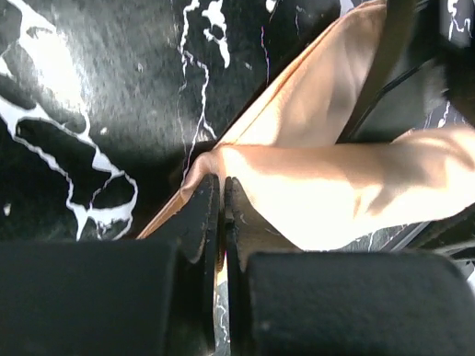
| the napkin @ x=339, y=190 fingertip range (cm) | 5.9 |
